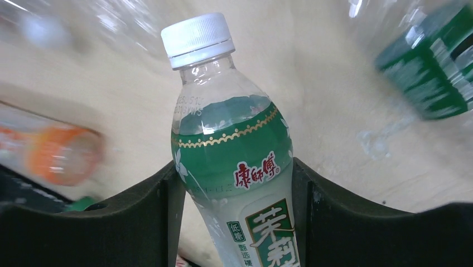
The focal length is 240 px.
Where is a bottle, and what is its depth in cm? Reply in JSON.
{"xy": [232, 144], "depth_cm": 9.5}
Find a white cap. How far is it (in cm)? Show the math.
Position in the image: (197, 37)
Endpoints: (166, 49), (228, 29)
Apparent size = √((228 - 166)² + (49 - 29)²) = 65 px
True size ≈ 2.7 cm
Distance = focal length · true size / apparent size = 240 · 2.7 / 65 = 10.0 cm
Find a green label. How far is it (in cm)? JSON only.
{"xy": [270, 225], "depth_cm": 11.3}
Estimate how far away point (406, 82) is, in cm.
16.2
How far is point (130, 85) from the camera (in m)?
0.257
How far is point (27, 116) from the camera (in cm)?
25.8
